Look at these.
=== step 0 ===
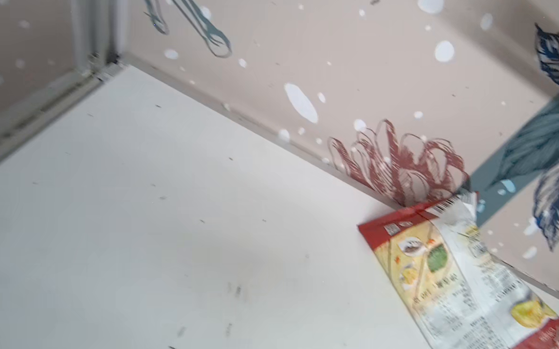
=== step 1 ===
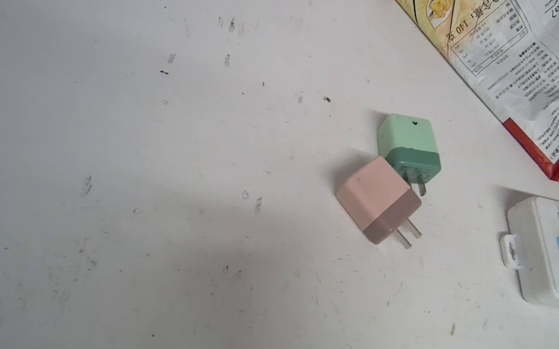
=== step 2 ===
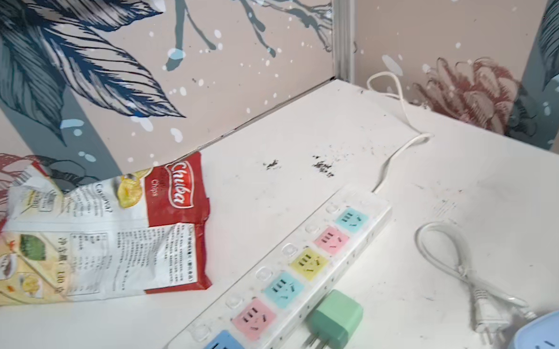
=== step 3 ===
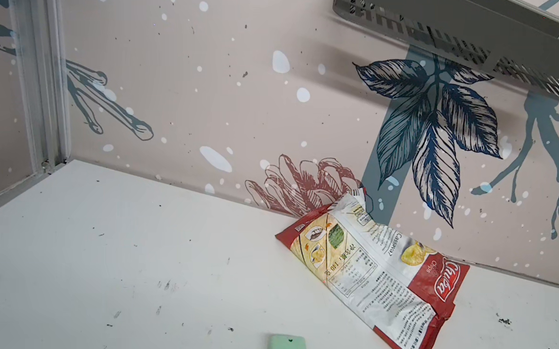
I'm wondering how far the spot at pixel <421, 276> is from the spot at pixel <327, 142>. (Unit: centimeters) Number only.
28.2
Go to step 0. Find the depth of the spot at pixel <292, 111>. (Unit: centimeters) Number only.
48.8
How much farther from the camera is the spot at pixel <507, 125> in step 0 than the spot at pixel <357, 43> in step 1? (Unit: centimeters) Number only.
9.4
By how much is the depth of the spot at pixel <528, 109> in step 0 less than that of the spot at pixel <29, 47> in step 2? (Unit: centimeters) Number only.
10.6
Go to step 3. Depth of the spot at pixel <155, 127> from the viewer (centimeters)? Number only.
61.9
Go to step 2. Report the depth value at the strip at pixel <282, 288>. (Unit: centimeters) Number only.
34.2
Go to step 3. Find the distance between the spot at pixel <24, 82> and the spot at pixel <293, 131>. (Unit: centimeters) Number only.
41.6
